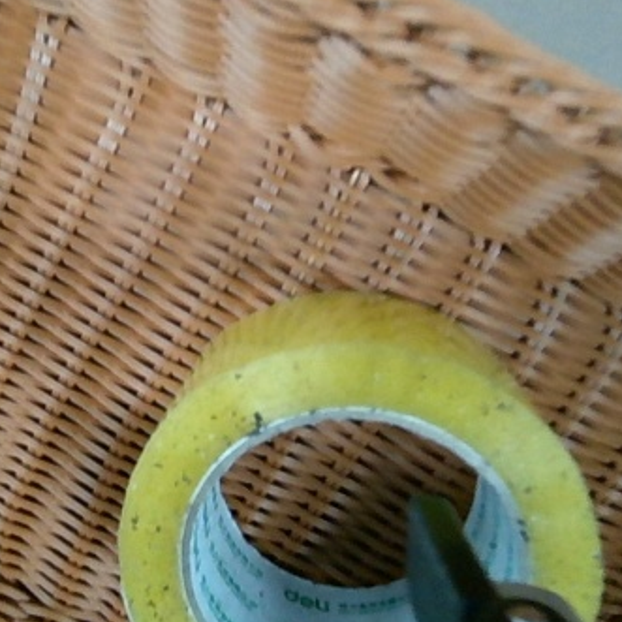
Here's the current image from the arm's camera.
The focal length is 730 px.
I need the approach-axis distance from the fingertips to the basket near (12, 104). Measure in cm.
5.5 cm

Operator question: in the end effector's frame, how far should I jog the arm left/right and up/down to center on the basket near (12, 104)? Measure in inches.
2.3 in left; 4.1 in up

